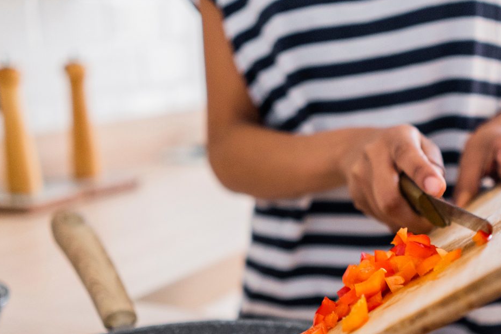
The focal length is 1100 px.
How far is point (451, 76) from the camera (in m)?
1.00
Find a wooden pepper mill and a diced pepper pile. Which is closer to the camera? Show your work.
Wooden pepper mill: pixel (16, 135), depth: about 155.4 cm
Diced pepper pile: pixel (377, 284), depth: about 64.9 cm
Depths: 64.9 < 155.4
Closer: diced pepper pile
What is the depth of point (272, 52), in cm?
103.1
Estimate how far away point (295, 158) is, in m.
0.95
